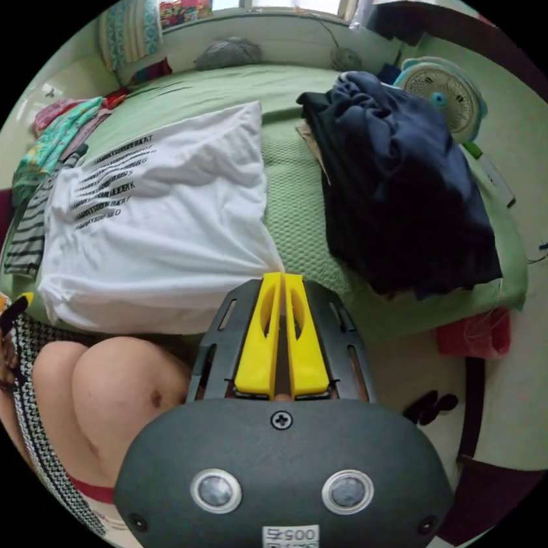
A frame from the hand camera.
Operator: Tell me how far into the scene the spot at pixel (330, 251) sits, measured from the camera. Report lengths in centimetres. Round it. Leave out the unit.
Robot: 21
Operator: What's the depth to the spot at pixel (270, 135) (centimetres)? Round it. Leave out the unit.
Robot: 29
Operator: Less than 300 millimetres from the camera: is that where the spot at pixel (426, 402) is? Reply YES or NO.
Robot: NO
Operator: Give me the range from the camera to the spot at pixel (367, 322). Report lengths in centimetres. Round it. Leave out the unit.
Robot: 21
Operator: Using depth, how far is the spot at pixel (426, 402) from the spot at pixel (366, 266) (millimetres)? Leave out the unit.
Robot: 922
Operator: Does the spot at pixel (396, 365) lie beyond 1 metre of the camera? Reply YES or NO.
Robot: NO
